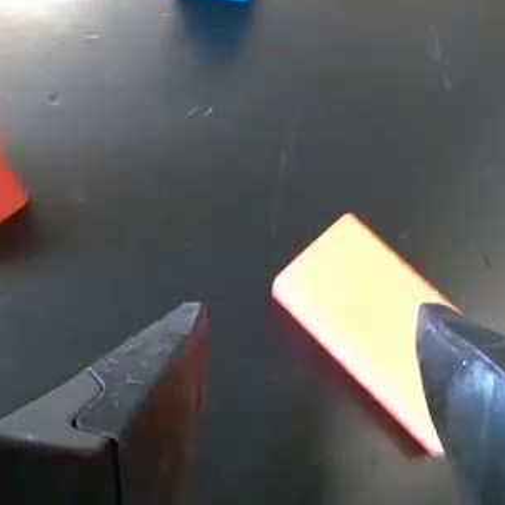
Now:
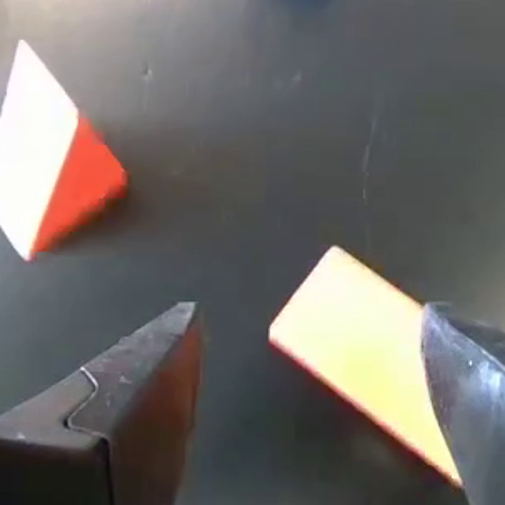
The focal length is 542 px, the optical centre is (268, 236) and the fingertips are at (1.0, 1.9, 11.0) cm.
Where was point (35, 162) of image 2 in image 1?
out of view
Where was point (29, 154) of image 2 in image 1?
out of view
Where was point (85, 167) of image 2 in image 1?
out of view
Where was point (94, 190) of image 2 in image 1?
out of view
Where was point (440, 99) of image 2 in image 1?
[347, 132]
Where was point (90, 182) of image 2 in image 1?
out of view
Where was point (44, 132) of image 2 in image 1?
out of view
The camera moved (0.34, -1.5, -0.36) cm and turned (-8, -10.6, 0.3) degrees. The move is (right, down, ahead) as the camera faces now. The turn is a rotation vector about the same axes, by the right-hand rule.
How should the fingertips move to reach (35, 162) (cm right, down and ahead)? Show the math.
Match in image 1: out of view, so can't triangulate
Estimated depth ≈ 15.2 cm
Right of the camera = (x − centre x) × depth ÷ focal length = (35 − 268) × 15.2 ÷ 542 = -6.5 cm
Down from the camera = (y − centre y) × depth ÷ focal length = (162 − 236) × 15.2 ÷ 542 = -2.1 cm
From the fingertips = (right, down, depth) − fingertips = (-6.5, -2.1, 15.2) − (1.0, 1.9, 11.0) = (-7.5, -4.0, 4.2) cm
Is that point where the fingertips would close? no
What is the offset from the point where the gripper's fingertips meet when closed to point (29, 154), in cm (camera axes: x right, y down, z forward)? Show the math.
Match in image 1: out of view, so can't triangulate
Estimated depth ≈ 15.3 cm
Right of the camera = (x − centre x) × depth ÷ focal length = (29 − 268) × 15.3 ÷ 542 = -6.7 cm
Down from the camera = (y − centre y) × depth ÷ focal length = (154 − 236) × 15.3 ÷ 542 = -2.3 cm
From the fingertips = (right, down, depth) − fingertips = (-6.7, -2.3, 15.3) − (1.0, 1.9, 11.0) = (-7.7, -4.2, 4.3) cm
Is that point where the fingertips would close? no
